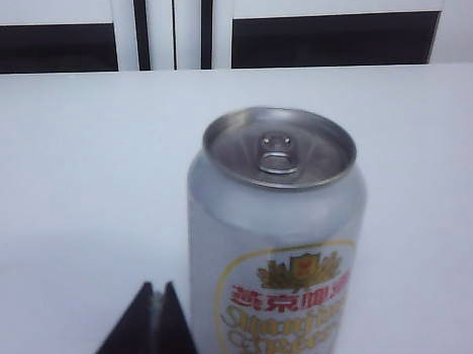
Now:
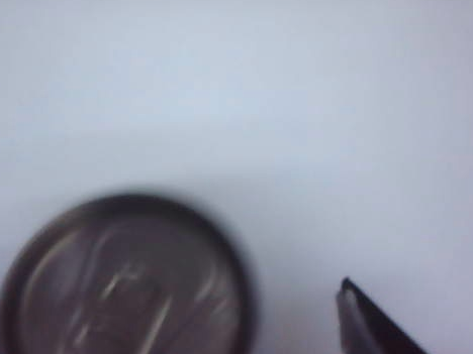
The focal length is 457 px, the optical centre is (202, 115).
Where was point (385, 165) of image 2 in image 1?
[463, 186]
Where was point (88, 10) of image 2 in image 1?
[203, 88]
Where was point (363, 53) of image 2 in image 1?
[433, 115]
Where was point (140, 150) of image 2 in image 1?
hidden
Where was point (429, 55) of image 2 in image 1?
out of view
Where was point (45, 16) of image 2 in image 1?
[172, 91]
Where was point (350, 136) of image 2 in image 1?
[428, 167]
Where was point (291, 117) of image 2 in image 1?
[375, 153]
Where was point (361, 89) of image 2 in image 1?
[434, 137]
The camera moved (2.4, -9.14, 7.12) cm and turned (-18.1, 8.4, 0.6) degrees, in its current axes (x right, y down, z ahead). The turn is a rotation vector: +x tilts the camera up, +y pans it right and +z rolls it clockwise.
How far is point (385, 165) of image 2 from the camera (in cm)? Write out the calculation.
In image 1: (463, 186)
Lens distortion: small
Without the rotation = (463, 186) rotated by (18.1, -8.4, -0.6) degrees = (381, 38)
Parallax in y = 38 − 165 = -127 px
Pixels from centre = 38 − 115 = -77 px
Depth = (focal length × move down − pixels from centre × move ahead) / parallax = (457 × (-9.14) − (-77) × 7.12) / (-127) = (-4176.98 − (-548.24)) / (-127) = -3628.74 / (-127) = 28.6 cm
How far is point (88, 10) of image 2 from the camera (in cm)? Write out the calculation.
In image 1: (203, 88)
Lens distortion: small
Without the rotation = (203, 88) rotated by (18.1, -8.4, -0.6) degrees = (131, -66)
Parallax in y = -66 − 10 = -76 px
Pixels from centre = -66 − 115 = -181 px
Depth = (focal length × move down − pixels from centre × move ahead) / parallax = (457 × (-9.14) − (-181) × 7.12) / (-76) = (-4176.98 − (-1288.72)) / (-76) = -2888.26 / (-76) = 38.0 cm
